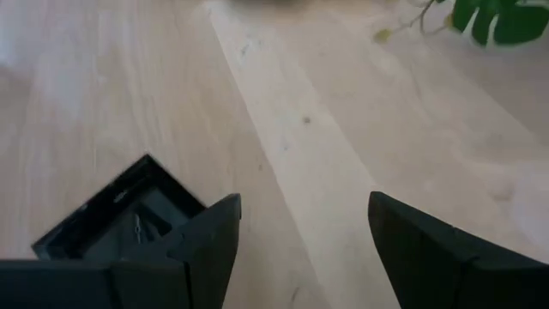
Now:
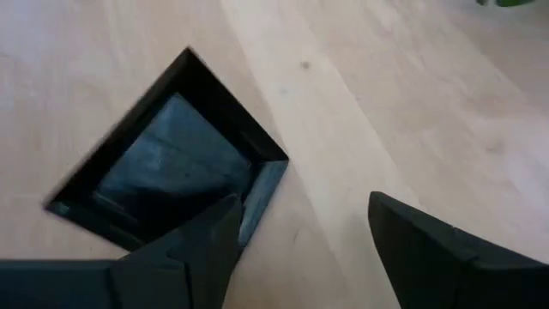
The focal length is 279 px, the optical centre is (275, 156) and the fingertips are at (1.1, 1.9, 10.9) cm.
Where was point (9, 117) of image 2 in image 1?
[47, 183]
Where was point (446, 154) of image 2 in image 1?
[450, 205]
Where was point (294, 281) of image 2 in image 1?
out of view
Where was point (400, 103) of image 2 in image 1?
[401, 154]
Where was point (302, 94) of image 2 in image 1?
[303, 150]
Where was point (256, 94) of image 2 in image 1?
[260, 153]
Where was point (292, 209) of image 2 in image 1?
[292, 269]
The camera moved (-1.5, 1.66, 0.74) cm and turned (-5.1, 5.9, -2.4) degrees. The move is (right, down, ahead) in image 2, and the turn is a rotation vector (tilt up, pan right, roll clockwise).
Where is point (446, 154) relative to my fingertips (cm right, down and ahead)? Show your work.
Match in image 1: (450, 205)
Lens distortion: small
Without the rotation = (450, 205) rotated by (5.1, -5.9, 2.4) degrees = (409, 184)
Disparity in x = 409 − 446 = -37 px
Pixels from centre = 409 − 275 = 134 px
Depth = (focal length × move right − pixels from centre × move ahead) ÷ disparity = (279 × (-1.5) − 134 × 0.74) ÷ (-37) = (-418.5 − 99.16) ÷ (-37) = -517.66 ÷ (-37) = 14.0 cm
Right of the camera = (x − centre x) × depth ÷ focal length = (446 − 275) × 14.0 ÷ 279 = 8.6 cm
Down from the camera = (y − centre y) × depth ÷ focal length = (154 − 156) × 14.0 ÷ 279 = -0.1 cm
Offset = (right, down, depth) − fingertips = (8.6, -0.1, 14.0) − (1.1, 1.9, 10.9) = (7.5, -2.0, 3.1) cm
Between the fingers? no
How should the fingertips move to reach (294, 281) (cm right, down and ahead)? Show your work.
Match in image 1: out of view, so can't triangulate
Depth by eye ≈ 10.9 cm
Right of the camera = (x − centre x) × depth ÷ focal length = (294 − 275) × 10.9 ÷ 279 = 0.7 cm
Down from the camera = (y − centre y) × depth ÷ focal length = (281 − 156) × 10.9 ÷ 279 = 4.9 cm
Offset = (right, down, depth) − fingertips = (0.7, 4.9, 10.9) − (1.1, 1.9, 10.9) = (-0.4, 3.0, 0.0) cm
Between the fingers? no
